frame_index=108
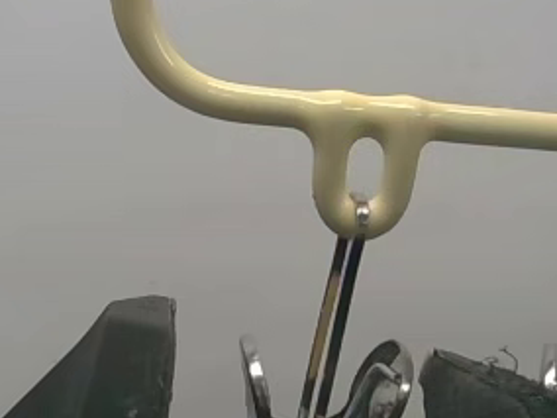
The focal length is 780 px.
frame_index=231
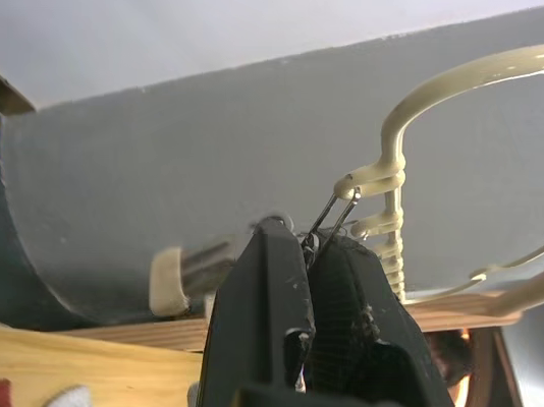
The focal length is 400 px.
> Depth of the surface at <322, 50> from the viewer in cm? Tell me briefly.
Approximately 78.2 cm.
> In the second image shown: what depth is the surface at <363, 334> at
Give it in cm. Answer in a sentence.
Its depth is about 6.3 cm.
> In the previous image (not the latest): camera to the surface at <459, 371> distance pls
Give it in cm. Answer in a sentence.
The camera is 9.5 cm from the surface at <459, 371>.
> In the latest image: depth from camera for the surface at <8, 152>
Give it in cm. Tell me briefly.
Estimated at 89.6 cm.
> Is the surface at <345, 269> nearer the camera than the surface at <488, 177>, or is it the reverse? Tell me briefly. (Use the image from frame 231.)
The surface at <345, 269>, it seems.
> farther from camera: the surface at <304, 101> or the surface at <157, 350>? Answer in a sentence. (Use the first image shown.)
It would be the surface at <304, 101>.
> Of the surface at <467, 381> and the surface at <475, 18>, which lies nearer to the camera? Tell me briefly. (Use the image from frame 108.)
The surface at <467, 381>, by the look of it.
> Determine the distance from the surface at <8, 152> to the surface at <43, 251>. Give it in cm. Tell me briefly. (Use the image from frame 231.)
roughly 24.2 cm
